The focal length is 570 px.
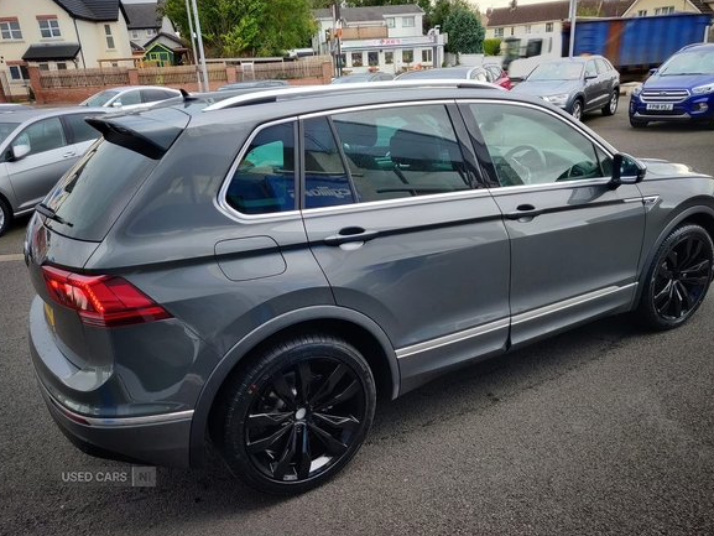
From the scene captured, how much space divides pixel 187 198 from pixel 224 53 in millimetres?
44779

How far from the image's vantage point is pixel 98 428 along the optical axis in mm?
2251

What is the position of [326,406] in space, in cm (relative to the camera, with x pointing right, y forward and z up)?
(-14, 265, -65)

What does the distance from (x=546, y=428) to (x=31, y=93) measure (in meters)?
45.3

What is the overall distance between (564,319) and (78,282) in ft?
8.77

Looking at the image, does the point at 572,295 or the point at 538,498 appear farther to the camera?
the point at 572,295

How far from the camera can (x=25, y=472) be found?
9.53 ft

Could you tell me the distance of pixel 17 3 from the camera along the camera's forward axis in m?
46.4

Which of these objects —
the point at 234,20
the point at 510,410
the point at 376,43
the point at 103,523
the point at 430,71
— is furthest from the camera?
the point at 376,43

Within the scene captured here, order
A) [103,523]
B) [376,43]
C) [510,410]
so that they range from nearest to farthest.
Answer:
[103,523] < [510,410] < [376,43]

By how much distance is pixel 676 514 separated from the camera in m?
2.46

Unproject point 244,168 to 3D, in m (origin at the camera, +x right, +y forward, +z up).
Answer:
(-0.49, 2.45, 0.43)

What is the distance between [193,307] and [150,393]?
0.38 meters

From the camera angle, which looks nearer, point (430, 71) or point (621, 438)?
point (621, 438)

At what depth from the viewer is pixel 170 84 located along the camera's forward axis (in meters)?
35.0

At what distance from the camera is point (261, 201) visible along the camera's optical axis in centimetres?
248

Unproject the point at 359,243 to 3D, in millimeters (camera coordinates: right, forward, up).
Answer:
(11, 2601, 114)

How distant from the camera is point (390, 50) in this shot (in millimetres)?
65162

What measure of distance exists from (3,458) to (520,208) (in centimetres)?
308

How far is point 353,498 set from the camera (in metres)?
2.65

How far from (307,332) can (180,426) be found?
662mm

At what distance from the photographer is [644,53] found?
919 inches

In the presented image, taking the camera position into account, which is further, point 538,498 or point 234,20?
point 234,20
